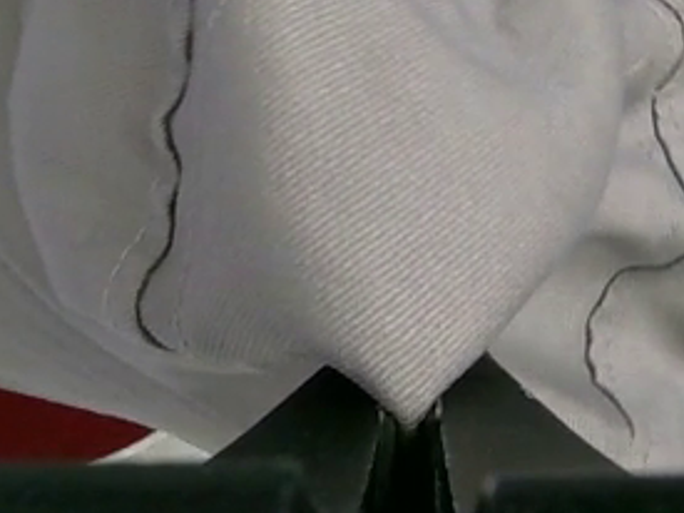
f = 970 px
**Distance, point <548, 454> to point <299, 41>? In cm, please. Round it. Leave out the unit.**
5

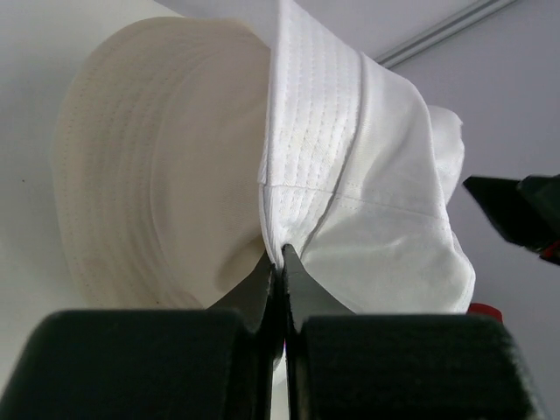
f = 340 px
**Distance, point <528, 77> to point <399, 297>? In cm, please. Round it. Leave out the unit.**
70

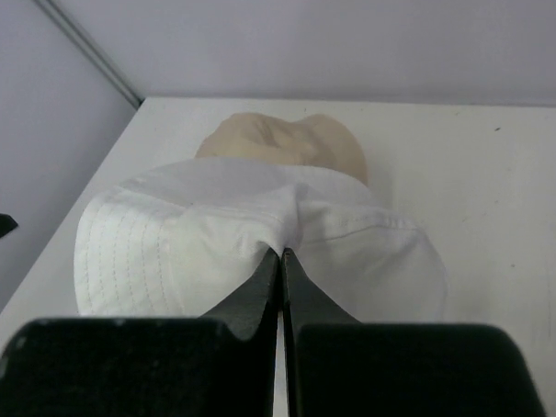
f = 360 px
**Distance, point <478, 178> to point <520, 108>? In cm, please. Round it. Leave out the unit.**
14

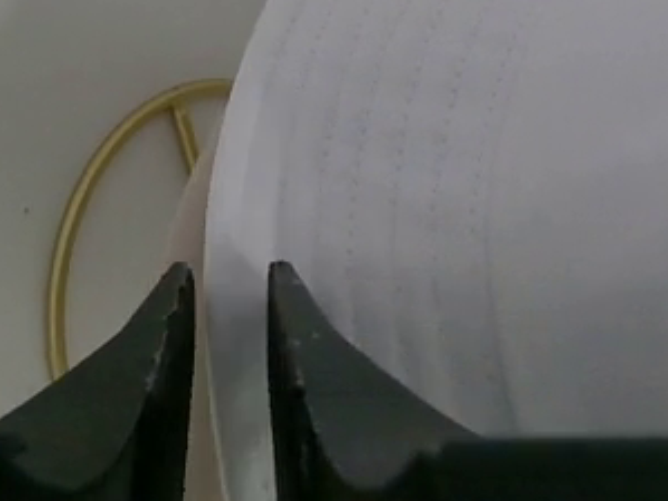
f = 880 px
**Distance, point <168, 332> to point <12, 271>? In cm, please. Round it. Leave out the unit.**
13

